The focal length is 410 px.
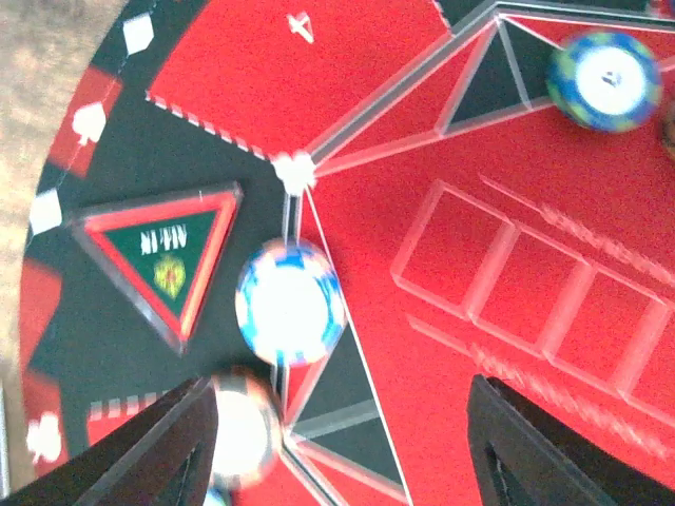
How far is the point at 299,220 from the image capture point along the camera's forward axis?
172 mm

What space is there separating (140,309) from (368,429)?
0.353 feet

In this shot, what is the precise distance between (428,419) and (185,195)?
0.14 metres

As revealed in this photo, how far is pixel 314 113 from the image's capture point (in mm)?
172

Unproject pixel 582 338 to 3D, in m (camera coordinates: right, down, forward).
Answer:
(0.106, 0.037, 0.175)

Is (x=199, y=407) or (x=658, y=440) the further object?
(x=658, y=440)

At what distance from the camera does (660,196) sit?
17.6 centimetres

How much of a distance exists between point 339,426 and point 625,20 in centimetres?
21.3

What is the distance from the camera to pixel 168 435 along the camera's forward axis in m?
0.07

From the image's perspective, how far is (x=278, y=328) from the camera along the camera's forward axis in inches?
6.07

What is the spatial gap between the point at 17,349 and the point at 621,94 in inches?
10.65

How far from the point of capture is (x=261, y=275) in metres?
0.15

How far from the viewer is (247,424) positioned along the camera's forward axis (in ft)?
0.52

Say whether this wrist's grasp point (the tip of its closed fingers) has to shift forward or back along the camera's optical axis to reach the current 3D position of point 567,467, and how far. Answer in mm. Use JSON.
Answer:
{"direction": "back", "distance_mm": 39}

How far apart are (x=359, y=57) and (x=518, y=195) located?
89mm

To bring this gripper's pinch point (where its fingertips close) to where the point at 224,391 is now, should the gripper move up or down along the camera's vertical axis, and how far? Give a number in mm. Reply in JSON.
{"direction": "down", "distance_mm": 19}

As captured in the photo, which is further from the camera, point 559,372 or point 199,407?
point 559,372

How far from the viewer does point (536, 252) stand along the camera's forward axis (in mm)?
175

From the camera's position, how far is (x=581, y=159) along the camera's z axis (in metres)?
0.17

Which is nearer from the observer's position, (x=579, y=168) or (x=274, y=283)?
(x=274, y=283)

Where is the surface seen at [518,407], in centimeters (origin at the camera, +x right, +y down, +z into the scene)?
(3.3, 2.8, 7.4)

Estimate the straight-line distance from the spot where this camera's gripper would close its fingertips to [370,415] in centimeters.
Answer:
8.6

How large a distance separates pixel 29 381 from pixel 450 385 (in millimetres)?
176

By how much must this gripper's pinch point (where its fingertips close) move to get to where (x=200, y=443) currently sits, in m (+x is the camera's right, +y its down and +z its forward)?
(-0.030, 0.006, -0.009)

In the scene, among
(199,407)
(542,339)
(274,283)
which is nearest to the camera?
(199,407)

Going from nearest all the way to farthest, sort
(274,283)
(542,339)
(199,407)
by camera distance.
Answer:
(199,407) → (274,283) → (542,339)

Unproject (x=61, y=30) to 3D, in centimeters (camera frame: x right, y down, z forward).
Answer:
(-11.5, -9.4, 17.1)
